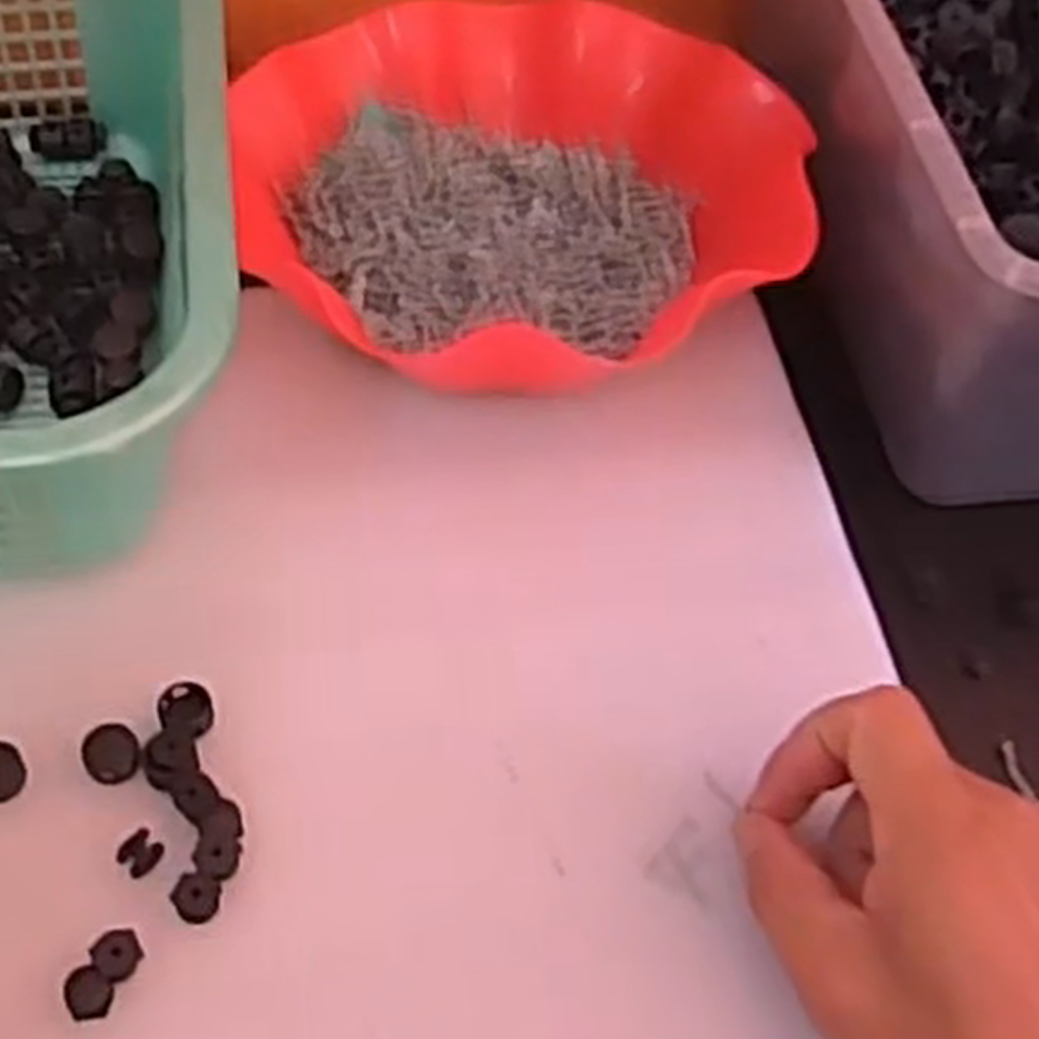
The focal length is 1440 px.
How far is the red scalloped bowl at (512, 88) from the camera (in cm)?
55.3
